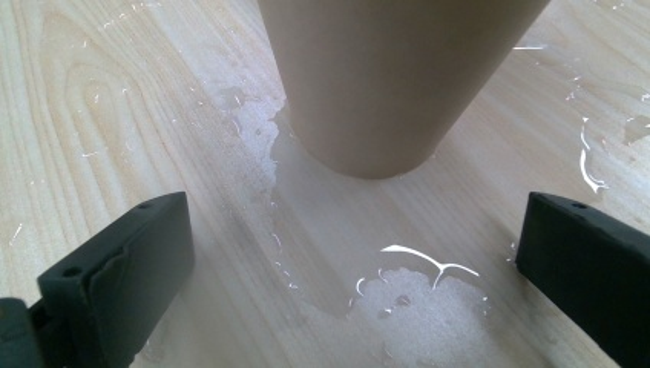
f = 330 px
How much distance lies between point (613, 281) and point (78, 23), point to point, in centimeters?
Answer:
20.1cm.
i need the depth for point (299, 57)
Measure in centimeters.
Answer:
6.8cm.
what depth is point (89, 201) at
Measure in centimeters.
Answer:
10.6cm.
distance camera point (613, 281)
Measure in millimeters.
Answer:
62mm.
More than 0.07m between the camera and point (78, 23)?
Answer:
Yes.
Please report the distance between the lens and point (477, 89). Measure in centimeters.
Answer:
7.7cm.
